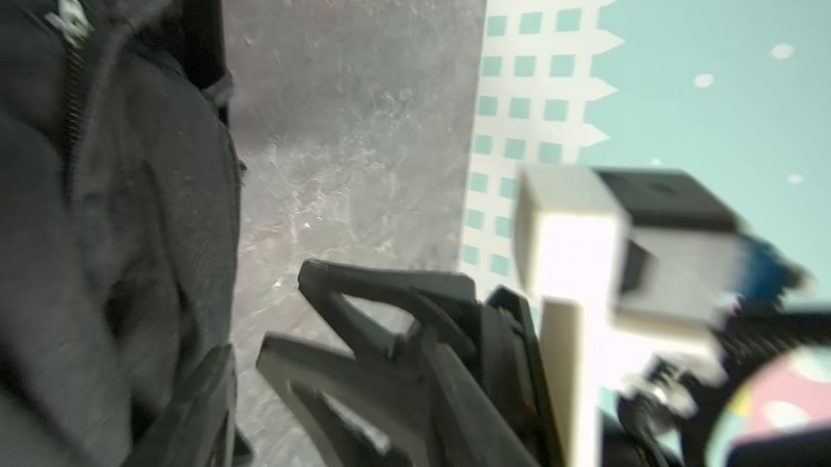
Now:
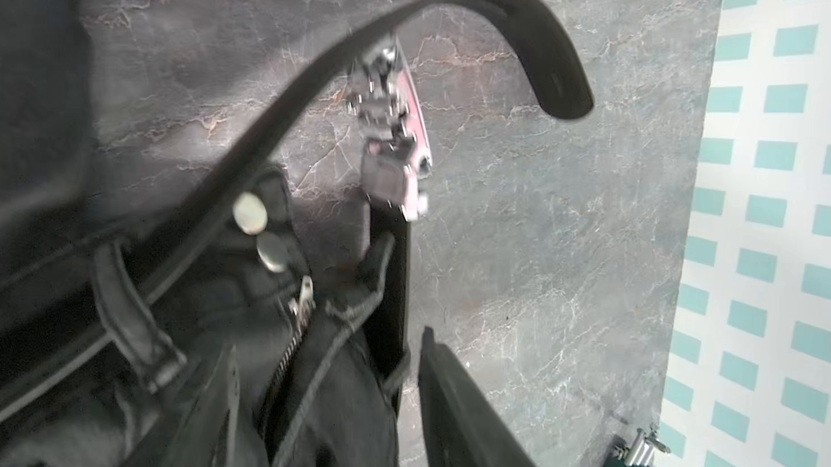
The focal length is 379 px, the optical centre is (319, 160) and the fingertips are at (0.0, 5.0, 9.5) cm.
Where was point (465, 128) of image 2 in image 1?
[292, 2]
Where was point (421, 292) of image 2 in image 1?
[258, 155]
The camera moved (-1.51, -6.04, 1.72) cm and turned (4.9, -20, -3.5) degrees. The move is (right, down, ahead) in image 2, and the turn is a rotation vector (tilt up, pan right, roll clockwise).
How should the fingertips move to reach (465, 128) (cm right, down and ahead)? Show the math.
In image 1: (292, 2)
Lens distortion: small, but non-square pixels can throw off triangulation
Depth by eye ≈ 24.8 cm
Right of the camera = (x - centre x) · depth / focal length = (465 - 319) · 24.8 / 379 = 9.6 cm
Down from the camera = (y - centre y) · depth / focal length = (128 - 160) · 24.8 / 379 = -2.1 cm
From the fingertips = (right, down, depth) - fingertips = (9.6, -2.1, 24.8) - (0.0, 5.0, 9.5) = (9.6, -7.1, 15.3) cm
If I closed now, would that point be between the fingertips? no
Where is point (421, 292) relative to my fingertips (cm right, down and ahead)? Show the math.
In image 1: (258, 155)
Lens distortion: small, but non-square pixels can throw off triangulation
Depth by eye ≈ 24.6 cm
Right of the camera ≈ 6.6 cm
Down from the camera ≈ 8.0 cm
From the fingertips = (right, down, depth) - fingertips = (6.6, 8.0, 24.6) - (0.0, 5.0, 9.5) = (6.6, 3.0, 15.1) cm
If I closed now, would that point be between the fingertips? no
